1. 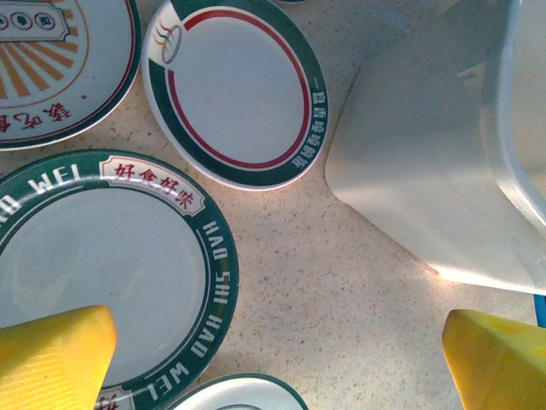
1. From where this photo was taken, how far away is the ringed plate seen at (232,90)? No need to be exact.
12 in.
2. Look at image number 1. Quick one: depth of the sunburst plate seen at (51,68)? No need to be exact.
9 in.
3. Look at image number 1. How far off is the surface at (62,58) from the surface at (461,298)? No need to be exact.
21 in.
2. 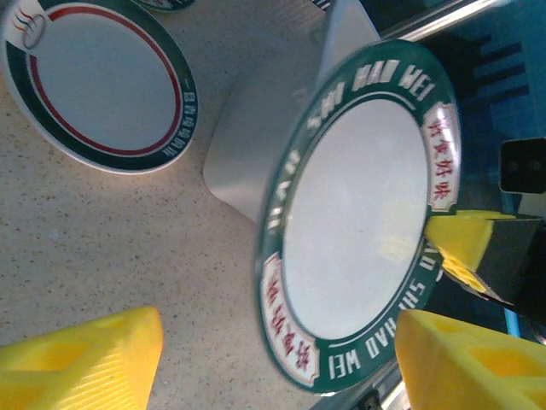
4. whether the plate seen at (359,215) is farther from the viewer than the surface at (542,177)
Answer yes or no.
No.
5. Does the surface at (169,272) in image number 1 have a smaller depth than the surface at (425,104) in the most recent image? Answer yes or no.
No.
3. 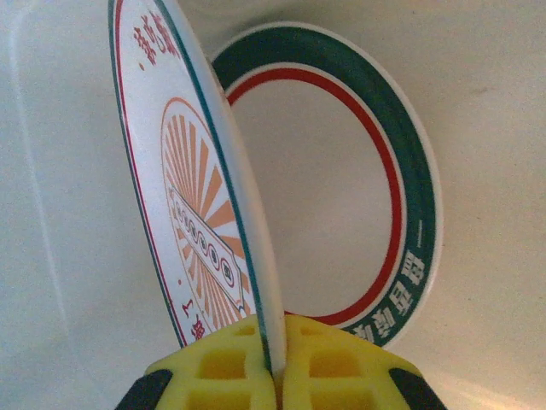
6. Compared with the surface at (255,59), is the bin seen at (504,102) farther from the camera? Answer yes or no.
No.
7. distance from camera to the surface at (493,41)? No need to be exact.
6 in.
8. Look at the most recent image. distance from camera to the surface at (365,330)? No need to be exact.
7 in.
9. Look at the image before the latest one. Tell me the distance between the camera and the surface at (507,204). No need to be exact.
26 in.
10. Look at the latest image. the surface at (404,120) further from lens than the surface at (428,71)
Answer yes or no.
No.
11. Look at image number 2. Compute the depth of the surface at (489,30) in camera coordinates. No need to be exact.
26 in.
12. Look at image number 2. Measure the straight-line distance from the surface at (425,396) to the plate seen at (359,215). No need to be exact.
4 in.
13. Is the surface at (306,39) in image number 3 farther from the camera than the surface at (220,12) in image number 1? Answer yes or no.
No.
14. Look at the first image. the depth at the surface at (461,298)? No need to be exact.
19 in.
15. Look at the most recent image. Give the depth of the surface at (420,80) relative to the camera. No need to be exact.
6 in.
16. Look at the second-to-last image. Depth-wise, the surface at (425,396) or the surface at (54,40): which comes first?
The surface at (425,396).
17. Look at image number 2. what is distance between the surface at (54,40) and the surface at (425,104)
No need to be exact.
12 in.
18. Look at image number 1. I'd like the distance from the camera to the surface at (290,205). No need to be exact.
13 in.
